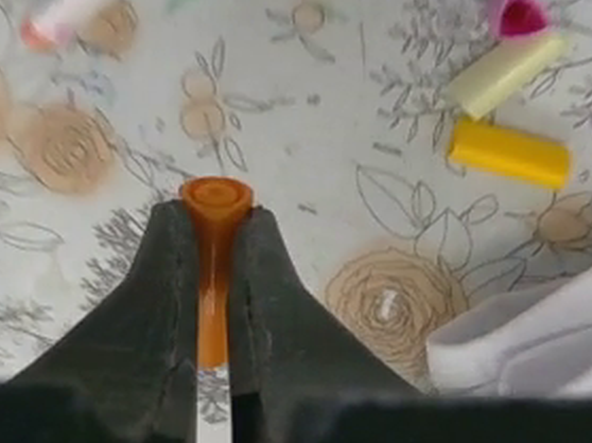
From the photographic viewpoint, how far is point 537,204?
0.26m

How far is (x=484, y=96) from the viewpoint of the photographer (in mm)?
239

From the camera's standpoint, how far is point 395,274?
26.8 cm

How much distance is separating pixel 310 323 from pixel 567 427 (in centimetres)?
6.2

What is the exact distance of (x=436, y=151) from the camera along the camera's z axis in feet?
0.84

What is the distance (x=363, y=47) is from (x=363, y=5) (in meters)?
0.01

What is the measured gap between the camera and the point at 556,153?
9.64 inches

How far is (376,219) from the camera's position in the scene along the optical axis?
0.864 feet

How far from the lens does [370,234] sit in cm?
26.5

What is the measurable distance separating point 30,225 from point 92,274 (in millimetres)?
24

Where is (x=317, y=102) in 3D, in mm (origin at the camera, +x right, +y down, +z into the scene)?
(5, -33, 255)

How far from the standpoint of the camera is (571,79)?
0.807 ft

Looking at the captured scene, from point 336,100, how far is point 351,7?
2.6 cm

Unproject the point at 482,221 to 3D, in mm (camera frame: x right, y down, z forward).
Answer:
(51, -1, 261)

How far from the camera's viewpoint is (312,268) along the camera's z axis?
27.0cm

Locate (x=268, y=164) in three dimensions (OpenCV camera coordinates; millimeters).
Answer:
(-8, -17, 262)

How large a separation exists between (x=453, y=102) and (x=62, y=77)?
11.1 cm

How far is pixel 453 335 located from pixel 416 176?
0.143ft
